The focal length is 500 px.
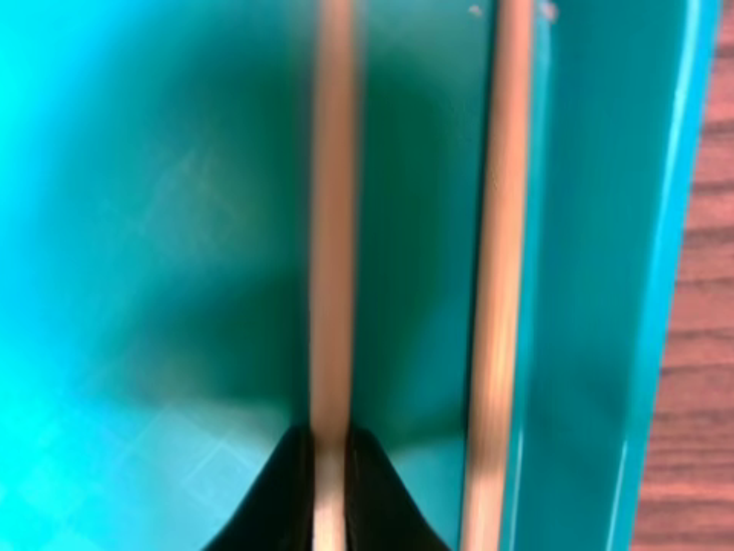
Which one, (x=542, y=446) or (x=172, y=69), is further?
(x=542, y=446)

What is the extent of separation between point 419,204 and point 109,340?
0.061 metres

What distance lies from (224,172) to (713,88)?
0.081m

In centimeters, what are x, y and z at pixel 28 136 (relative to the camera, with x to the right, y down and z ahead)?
(-5.5, -2.3, 7.6)

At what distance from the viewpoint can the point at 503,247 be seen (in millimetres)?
85

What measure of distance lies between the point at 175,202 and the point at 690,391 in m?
0.104

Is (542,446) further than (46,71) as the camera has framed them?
Yes

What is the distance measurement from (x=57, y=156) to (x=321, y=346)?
5.5 cm

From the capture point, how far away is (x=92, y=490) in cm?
9.8

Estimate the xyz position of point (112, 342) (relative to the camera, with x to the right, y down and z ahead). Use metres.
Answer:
(-0.047, 0.012, 0.088)

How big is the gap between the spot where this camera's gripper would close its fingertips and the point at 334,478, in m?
0.005

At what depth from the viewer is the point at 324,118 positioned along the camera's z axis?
7.9 centimetres

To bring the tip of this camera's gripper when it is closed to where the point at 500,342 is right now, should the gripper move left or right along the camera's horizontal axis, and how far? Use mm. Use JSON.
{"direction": "right", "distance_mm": 31}

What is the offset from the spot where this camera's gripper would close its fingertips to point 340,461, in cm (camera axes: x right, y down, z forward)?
(0.3, 0.2, 0.1)

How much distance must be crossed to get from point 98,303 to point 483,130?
0.073 metres

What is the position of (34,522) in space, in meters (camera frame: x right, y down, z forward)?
(-0.071, 0.053, 0.099)

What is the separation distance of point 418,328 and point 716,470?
7.2 centimetres

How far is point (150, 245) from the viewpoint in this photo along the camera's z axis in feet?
0.272

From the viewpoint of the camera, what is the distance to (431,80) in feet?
0.260

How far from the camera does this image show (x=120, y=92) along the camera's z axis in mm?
75

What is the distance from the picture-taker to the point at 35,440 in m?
0.093

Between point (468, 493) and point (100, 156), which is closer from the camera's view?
point (100, 156)

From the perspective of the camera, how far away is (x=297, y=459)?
0.258 ft

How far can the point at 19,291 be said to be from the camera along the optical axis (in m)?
0.084
